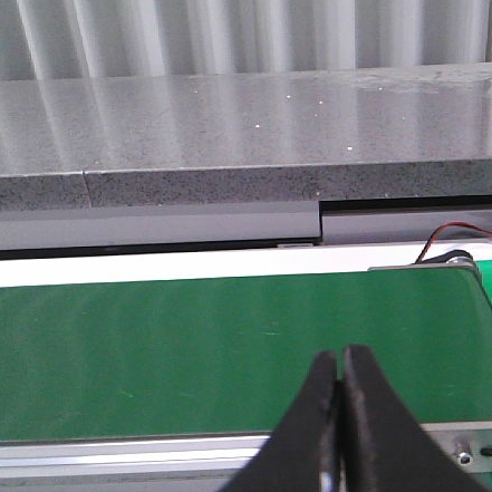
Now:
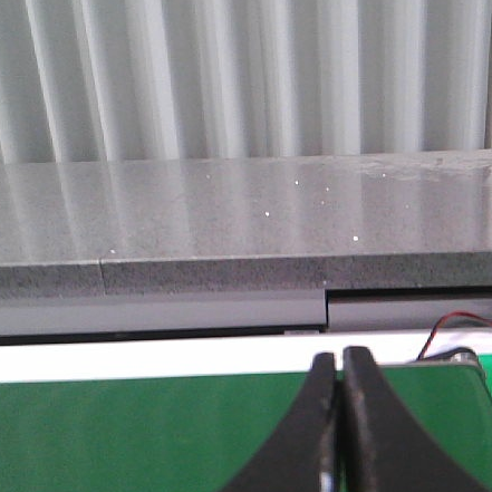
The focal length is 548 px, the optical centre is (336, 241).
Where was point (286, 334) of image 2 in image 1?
[279, 247]
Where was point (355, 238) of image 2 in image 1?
[349, 148]
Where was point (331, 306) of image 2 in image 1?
[325, 219]
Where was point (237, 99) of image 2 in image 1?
[224, 10]
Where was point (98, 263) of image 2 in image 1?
[82, 174]
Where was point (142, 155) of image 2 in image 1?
[126, 72]
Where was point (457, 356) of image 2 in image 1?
[454, 259]
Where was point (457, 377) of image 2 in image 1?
[455, 280]
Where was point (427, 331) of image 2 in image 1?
[423, 243]
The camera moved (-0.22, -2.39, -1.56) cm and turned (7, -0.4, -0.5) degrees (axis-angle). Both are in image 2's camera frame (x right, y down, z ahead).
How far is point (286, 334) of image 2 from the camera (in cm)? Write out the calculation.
Same point in image 1: (279, 247)
Lens distortion: small
With the camera's turn undone = (279, 247) rotated by (-7, 0.4, 0.5) degrees = (282, 314)
Shift in y = 314 − 334 = -20 px
Pixels from centre = 314 − 241 = 73 px
Depth = (focal length × move down − pixels from centre × move ahead) ÷ shift = (548 × (-2.39) − 73 × (-1.56)) ÷ (-20) = (-1309.72 − (-113.88)) ÷ (-20) = -1195.84 ÷ (-20) = 59.8 cm
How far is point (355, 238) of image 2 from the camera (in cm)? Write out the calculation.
Same point in image 1: (349, 148)
Lens distortion: small
With the camera's turn undone = (349, 148) rotated by (-7, 0.4, 0.5) degrees = (353, 216)
Shift in y = 216 − 238 = -22 px
Pixels from centre = 216 − 241 = -25 px
Depth = (focal length × move down − pixels from centre × move ahead) ÷ shift = (548 × (-2.39) − (-25) × (-1.56)) ÷ (-22) = (-1309.72 − 39) ÷ (-22) = -1348.72 ÷ (-22) = 61.3 cm
